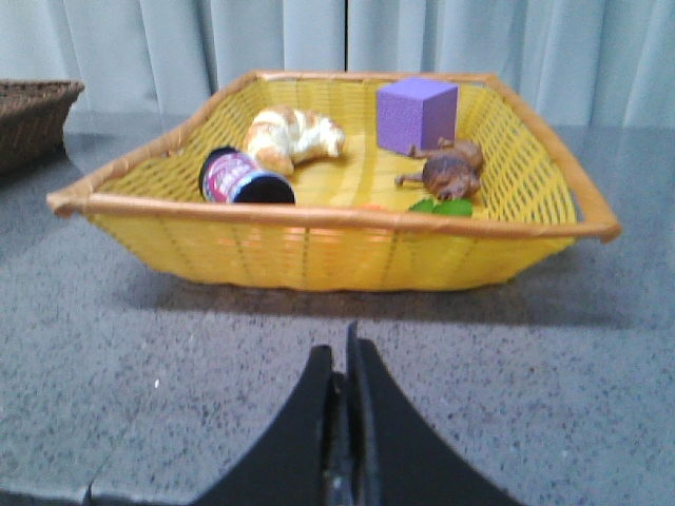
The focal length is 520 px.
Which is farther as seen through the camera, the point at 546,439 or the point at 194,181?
the point at 194,181

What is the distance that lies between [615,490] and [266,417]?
13.6 centimetres

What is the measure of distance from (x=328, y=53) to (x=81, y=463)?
0.624 meters

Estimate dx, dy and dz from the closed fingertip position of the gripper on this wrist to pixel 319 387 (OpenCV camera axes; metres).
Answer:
(-0.006, -0.006, -0.025)

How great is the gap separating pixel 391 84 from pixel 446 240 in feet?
1.043

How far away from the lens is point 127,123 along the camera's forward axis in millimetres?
728

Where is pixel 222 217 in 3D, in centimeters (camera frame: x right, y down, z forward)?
(-5.6, -1.1, 25.8)

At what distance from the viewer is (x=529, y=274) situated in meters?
0.334

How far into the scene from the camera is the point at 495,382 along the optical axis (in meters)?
0.243

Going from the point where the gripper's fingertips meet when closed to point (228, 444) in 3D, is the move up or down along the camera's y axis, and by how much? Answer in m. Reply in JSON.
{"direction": "down", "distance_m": 0.051}

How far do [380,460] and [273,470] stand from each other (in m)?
0.014

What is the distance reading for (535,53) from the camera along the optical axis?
0.685m

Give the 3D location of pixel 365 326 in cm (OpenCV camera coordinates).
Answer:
(1.7, 4.7, 28.3)

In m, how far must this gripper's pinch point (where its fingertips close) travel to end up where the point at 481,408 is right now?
0.134

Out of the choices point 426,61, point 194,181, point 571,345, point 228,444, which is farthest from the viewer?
point 426,61

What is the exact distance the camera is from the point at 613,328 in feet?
0.920

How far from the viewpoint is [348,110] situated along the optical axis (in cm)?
59.6

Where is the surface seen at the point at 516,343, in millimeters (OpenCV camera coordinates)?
(94, 53, 270)

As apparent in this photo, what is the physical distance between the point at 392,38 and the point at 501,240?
0.521m

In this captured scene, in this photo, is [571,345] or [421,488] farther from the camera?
[571,345]

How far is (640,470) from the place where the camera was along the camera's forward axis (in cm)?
19.8

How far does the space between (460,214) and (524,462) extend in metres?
0.132

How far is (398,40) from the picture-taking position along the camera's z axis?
704 millimetres

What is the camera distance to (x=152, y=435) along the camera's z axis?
21.6 centimetres

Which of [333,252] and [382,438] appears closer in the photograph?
[382,438]

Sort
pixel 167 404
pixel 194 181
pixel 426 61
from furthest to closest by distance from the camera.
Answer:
pixel 426 61
pixel 194 181
pixel 167 404

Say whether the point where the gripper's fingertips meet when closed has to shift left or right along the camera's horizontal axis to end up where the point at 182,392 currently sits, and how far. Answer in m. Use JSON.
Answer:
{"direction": "left", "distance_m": 0.072}
